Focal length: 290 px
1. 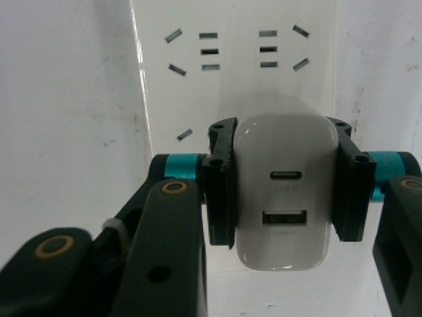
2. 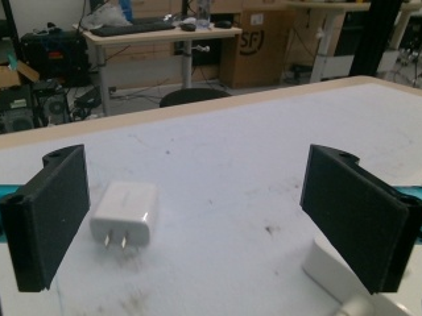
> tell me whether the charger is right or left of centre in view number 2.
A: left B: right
A
